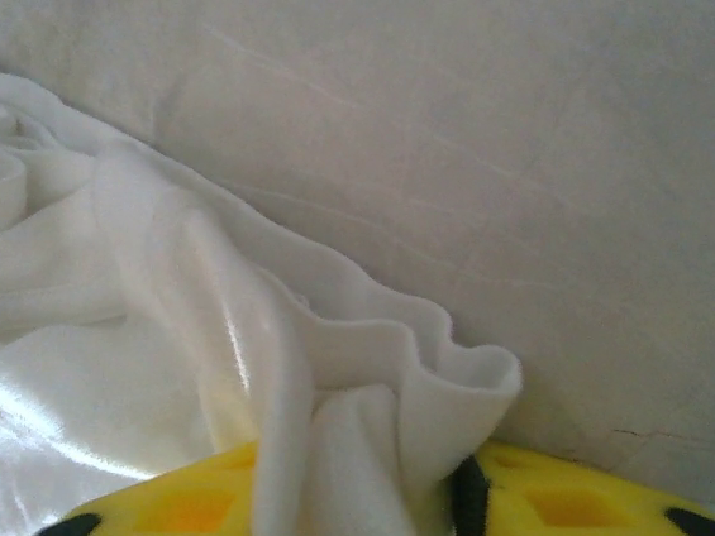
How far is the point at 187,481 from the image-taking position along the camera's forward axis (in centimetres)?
7.3

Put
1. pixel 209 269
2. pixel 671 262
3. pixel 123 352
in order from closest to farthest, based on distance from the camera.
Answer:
pixel 671 262 → pixel 209 269 → pixel 123 352

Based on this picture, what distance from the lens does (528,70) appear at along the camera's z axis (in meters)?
0.064

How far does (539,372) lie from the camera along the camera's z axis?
0.248 feet

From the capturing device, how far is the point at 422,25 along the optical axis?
0.227 feet

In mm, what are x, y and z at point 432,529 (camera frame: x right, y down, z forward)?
(12, 42, 78)

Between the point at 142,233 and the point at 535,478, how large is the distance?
3.09 inches

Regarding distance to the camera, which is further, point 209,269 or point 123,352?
point 123,352

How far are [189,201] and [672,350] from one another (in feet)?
0.262

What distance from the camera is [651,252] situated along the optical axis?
0.063m

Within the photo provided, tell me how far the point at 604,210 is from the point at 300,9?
0.180 feet

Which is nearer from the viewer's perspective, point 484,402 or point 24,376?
point 484,402

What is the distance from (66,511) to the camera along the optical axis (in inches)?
5.66

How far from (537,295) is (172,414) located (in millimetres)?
76

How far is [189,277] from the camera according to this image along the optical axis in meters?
0.089

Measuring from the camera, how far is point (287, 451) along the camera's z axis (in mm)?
70

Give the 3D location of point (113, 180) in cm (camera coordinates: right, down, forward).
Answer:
(-4.7, -1.7, 9.6)

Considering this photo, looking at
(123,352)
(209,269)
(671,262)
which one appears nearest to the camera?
(671,262)

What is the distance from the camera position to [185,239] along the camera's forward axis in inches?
3.47

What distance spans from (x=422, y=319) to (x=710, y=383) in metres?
0.041

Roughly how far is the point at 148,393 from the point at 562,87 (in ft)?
0.310

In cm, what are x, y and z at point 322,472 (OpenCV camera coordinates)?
(-0.5, 2.9, 7.0)

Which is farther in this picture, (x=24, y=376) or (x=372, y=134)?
(x=24, y=376)
